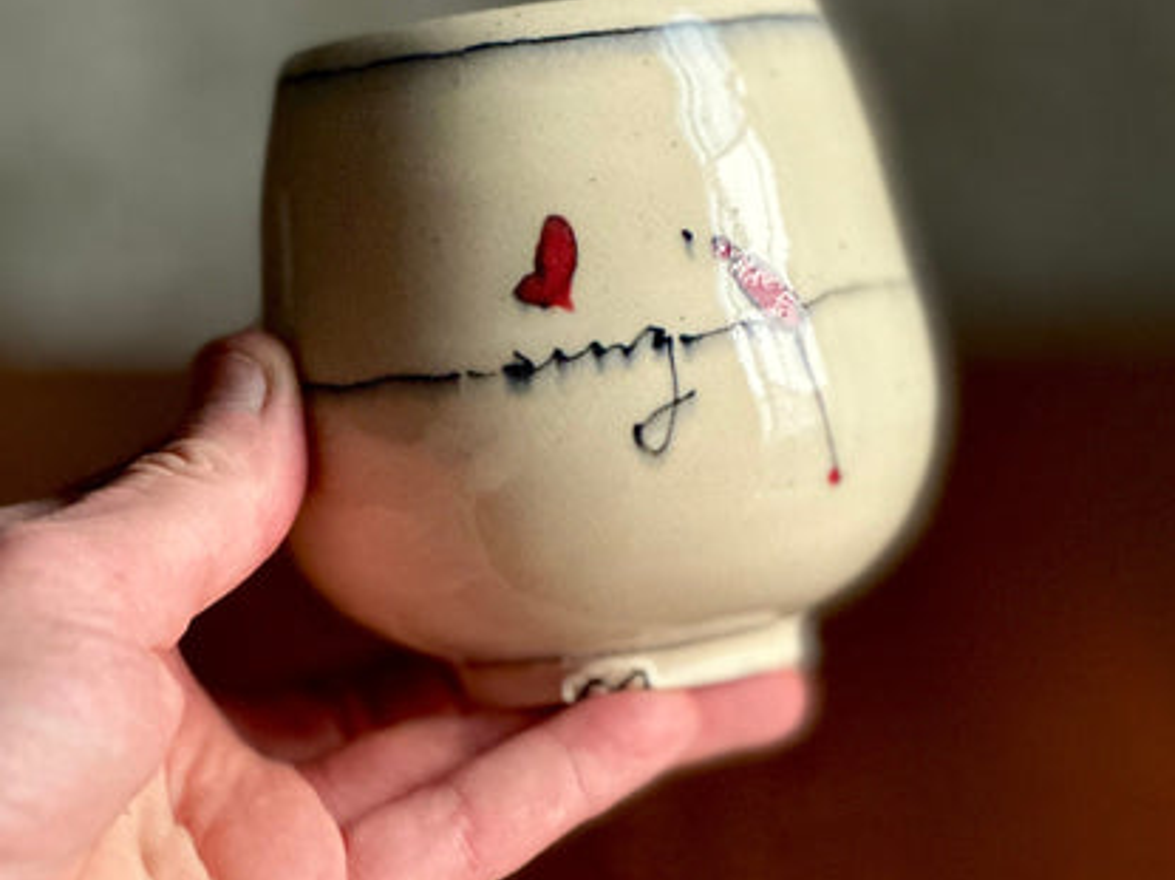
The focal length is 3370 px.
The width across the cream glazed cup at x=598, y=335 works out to 0.092 m.
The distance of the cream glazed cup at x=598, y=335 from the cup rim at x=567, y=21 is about 0.042 m.
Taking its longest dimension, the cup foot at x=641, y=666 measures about 0.051 m.
